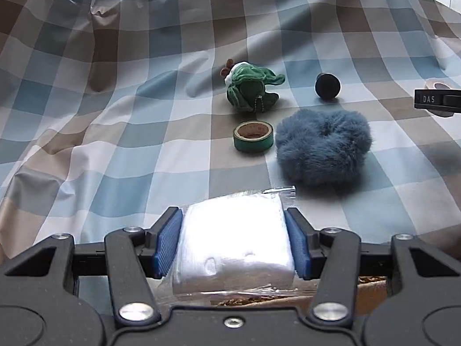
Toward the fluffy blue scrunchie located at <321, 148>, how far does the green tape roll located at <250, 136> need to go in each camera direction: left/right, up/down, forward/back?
right: 6.4 cm / down: 1.2 cm / back: 9.5 cm
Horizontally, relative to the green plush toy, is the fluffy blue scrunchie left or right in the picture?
right
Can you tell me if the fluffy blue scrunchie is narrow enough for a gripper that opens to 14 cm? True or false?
true
